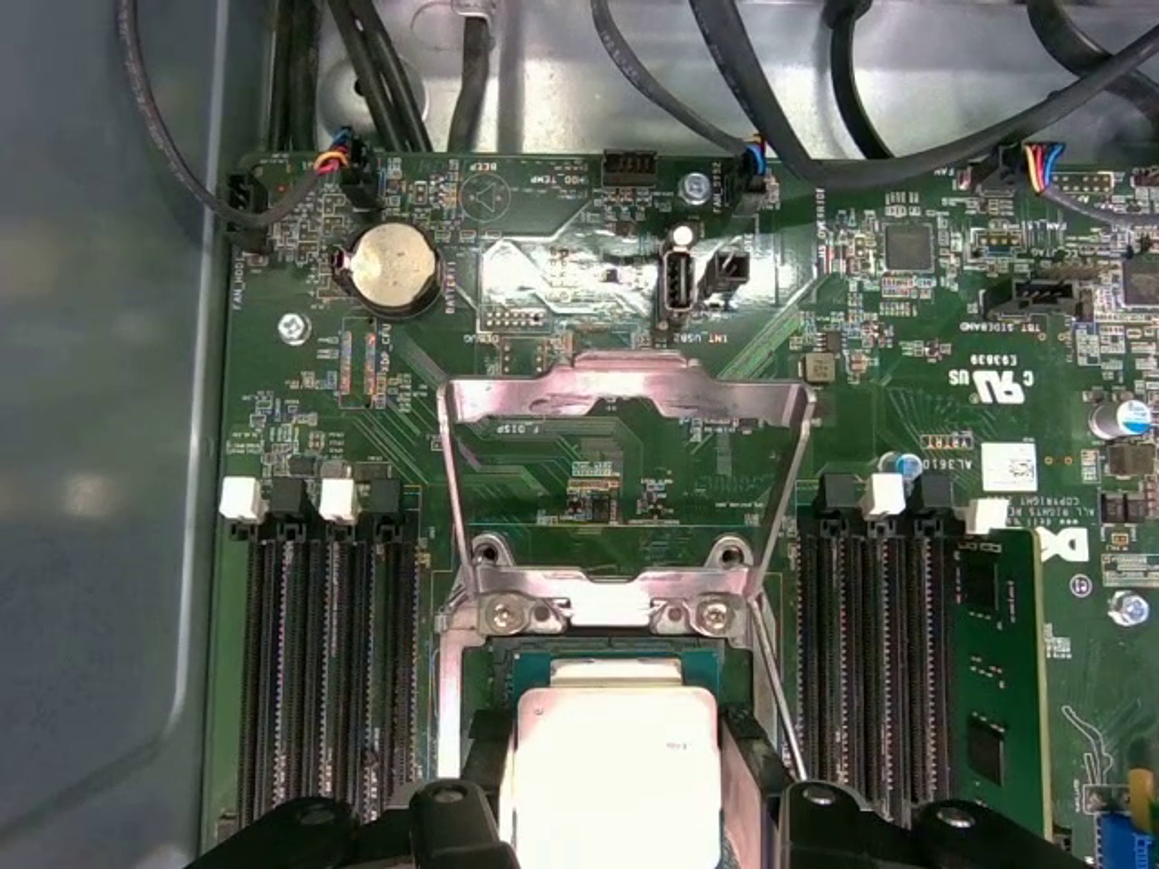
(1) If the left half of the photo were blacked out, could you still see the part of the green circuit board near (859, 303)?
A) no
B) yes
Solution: B)
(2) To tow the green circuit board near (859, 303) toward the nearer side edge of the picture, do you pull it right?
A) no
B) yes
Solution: B)
